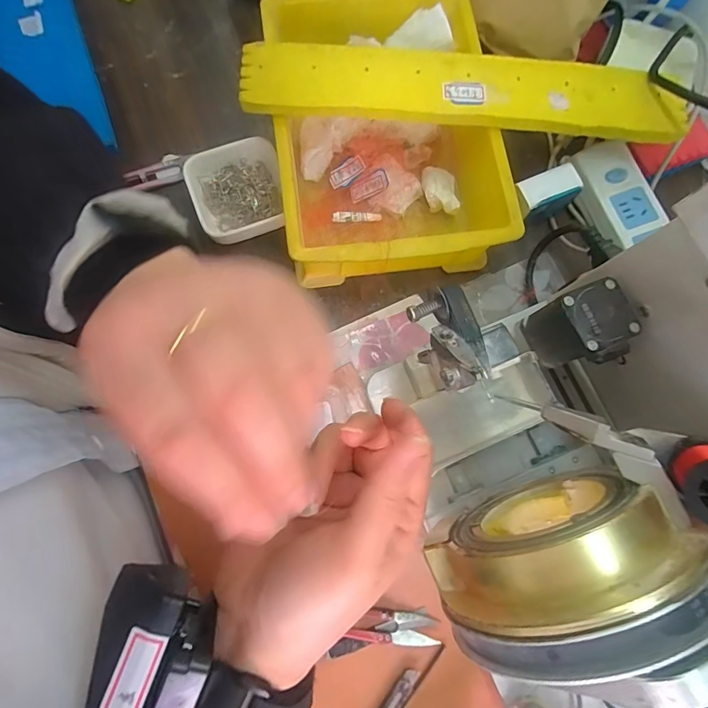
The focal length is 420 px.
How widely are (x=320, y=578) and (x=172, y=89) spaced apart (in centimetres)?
47.0

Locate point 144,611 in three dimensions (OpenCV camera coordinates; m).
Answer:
(-0.084, 0.103, 0.170)

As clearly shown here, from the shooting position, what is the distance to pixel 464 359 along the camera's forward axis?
0.227 meters

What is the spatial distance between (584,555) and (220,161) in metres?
0.387

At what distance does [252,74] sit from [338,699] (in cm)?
47.8

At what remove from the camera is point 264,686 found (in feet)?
0.581

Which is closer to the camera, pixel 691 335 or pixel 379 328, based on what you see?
pixel 691 335

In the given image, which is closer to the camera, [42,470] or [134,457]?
[42,470]

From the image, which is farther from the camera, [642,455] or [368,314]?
[368,314]

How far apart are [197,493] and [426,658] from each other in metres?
0.294

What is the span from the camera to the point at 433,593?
0.341 meters

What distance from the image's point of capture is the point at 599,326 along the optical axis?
270 mm

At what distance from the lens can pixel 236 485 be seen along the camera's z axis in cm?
12.4

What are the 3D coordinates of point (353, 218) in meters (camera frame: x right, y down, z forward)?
(-0.001, -0.123, 0.380)

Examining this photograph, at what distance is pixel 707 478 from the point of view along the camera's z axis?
166mm

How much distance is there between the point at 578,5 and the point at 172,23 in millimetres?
391

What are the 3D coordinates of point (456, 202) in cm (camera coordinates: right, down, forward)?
(9.1, -13.6, 37.9)

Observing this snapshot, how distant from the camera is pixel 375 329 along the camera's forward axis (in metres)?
0.374

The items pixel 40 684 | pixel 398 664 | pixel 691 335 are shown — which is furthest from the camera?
pixel 398 664

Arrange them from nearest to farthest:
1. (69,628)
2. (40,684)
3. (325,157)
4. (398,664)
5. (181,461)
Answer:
(181,461), (40,684), (69,628), (398,664), (325,157)

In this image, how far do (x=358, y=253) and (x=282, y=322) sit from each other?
0.614 ft

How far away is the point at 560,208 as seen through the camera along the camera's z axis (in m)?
0.384

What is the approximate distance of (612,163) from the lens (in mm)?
379
